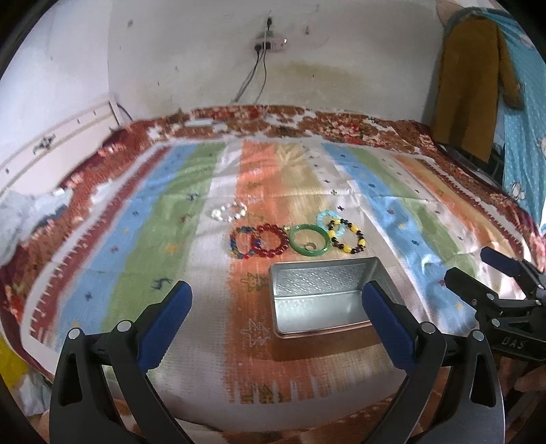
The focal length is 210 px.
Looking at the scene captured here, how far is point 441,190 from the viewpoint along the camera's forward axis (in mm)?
601

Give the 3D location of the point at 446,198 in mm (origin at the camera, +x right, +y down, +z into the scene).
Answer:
(595, -95, 556)

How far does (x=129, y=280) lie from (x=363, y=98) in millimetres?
1369

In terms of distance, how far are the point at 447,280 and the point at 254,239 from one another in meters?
0.30

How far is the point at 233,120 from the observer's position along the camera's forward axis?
935mm

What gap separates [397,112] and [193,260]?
1436mm

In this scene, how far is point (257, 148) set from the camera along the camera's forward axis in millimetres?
705

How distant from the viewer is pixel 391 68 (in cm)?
87.4

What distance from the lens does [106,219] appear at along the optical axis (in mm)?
378

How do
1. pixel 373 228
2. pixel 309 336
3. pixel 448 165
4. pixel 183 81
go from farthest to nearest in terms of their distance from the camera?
pixel 183 81 → pixel 448 165 → pixel 373 228 → pixel 309 336

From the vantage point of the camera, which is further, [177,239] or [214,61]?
[214,61]

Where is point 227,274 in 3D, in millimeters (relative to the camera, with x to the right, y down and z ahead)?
(-72, 71, 297)

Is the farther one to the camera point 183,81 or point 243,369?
point 183,81

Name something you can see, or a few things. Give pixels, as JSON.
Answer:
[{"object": "light blue bracelet", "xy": [327, 218]}, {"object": "green bangle", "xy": [309, 239]}, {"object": "multicolour bead bracelet", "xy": [239, 243]}, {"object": "red bead bracelet", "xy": [271, 240]}, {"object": "white bead bracelet", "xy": [229, 211]}, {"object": "yellow-and-black bracelet", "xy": [347, 236]}]

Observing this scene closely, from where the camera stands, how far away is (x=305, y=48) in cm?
82.0

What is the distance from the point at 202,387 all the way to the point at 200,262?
0.19m

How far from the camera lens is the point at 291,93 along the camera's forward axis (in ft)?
3.27

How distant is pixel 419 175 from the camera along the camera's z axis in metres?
0.68
